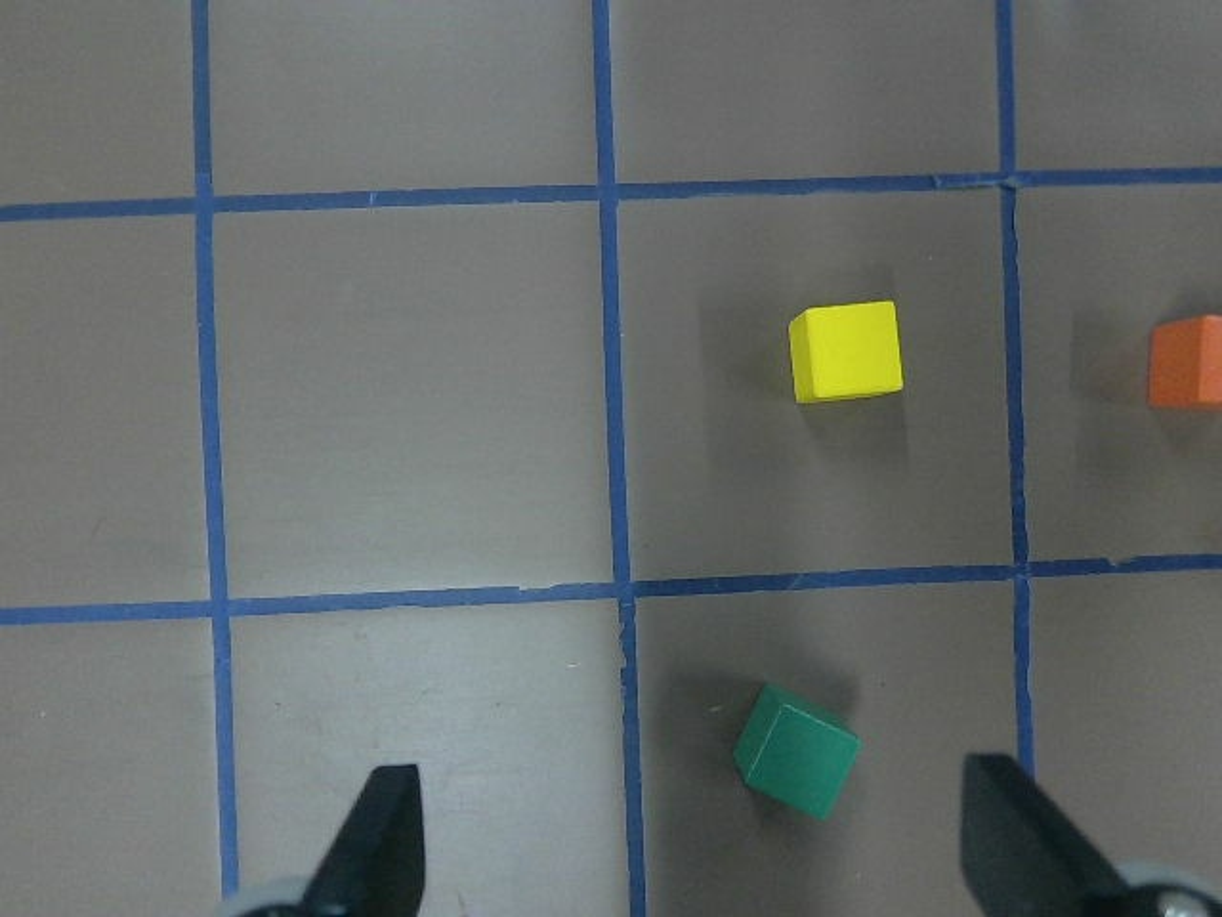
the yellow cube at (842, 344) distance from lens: 19.0 in
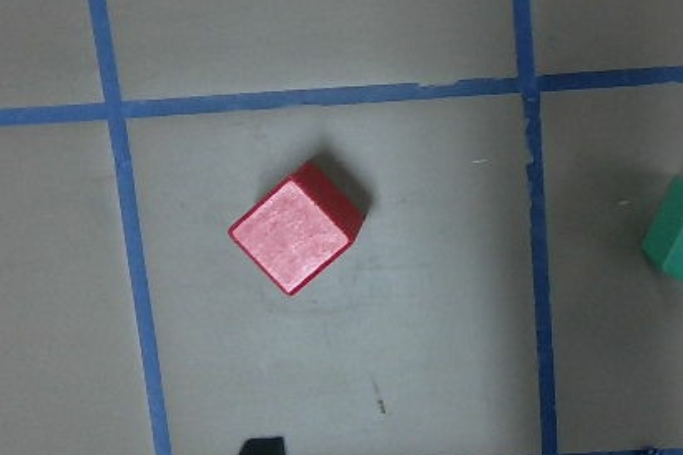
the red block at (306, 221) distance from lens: 15.9 in
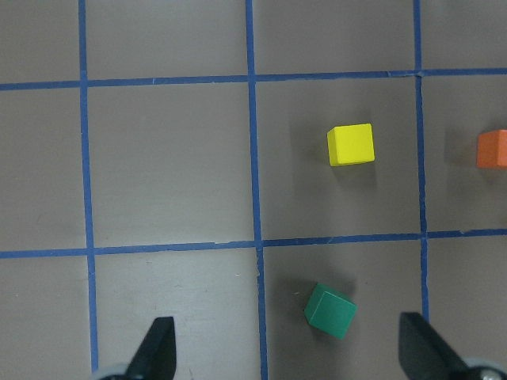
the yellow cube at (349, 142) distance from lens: 19.0 in
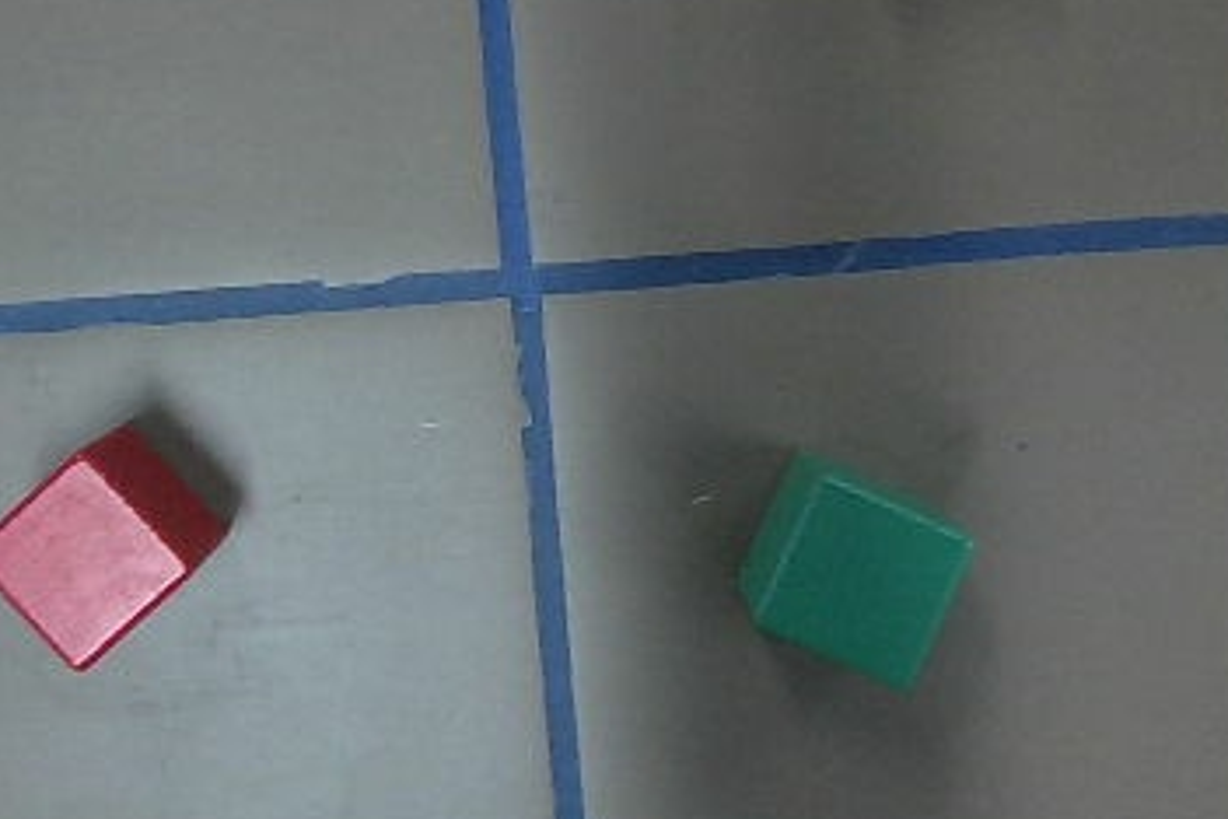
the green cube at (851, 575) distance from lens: 18.4 in
